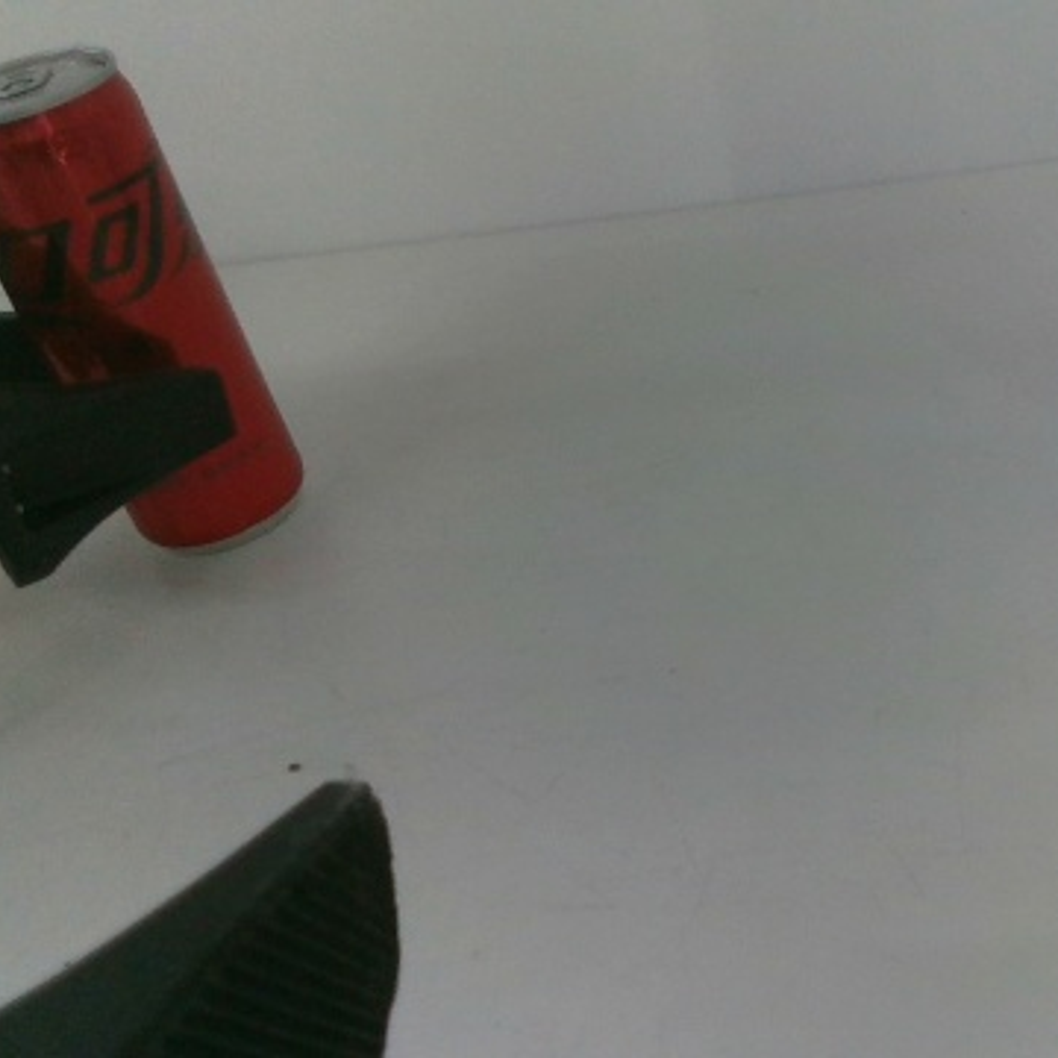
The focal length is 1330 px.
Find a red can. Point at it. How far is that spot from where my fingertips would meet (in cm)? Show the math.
Where the fingertips would meet: pixel (800, 880), depth ≈ 11.9 cm
Red can: pixel (42, 145), depth ≈ 35.2 cm
Forward = object depth − fingertip depth = 35.2 − 11.9 = 23.3 cm
Right of the fingertips ≈ -18.7 cm
Down from the fingertips ≈ -13.2 cm
Distance = √(forward² + right² + down²) = √(23.3² + (-18.7)² + (-13.2)²) = 32.7 cm
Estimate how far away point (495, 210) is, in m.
0.620
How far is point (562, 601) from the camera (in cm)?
39.3
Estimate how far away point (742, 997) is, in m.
0.281
